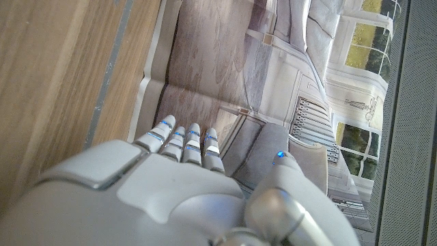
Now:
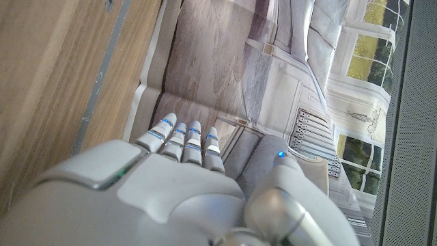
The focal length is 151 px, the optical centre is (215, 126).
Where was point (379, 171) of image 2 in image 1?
[377, 157]
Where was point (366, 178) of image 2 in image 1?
[364, 164]
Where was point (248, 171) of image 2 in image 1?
[250, 158]
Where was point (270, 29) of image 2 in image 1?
[269, 19]
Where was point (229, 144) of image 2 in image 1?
[231, 133]
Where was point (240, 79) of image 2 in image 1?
[241, 69]
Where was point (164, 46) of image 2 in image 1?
[166, 38]
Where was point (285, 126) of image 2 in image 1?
[286, 114]
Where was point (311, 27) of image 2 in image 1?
[309, 17]
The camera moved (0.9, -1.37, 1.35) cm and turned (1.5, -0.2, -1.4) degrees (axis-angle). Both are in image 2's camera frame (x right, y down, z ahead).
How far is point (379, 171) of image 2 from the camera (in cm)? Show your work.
Same point in image 1: (377, 157)
Lens distortion: small
Corrected for the turn = (377, 157) rotated by (-1.5, 0.2, 1.4) degrees = (378, 165)
Disparity in y = 165 - 171 = -6 px, too small to triangulate
Depth ≈ 55.2 cm
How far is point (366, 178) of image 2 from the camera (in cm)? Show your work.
Same point in image 1: (364, 164)
Lens distortion: small
Corrected for the turn = (364, 164) rotated by (-1.5, 0.2, 1.4) degrees = (365, 172)
Disparity in y = 172 - 178 = -6 px, too small to triangulate
Depth ≈ 55.1 cm
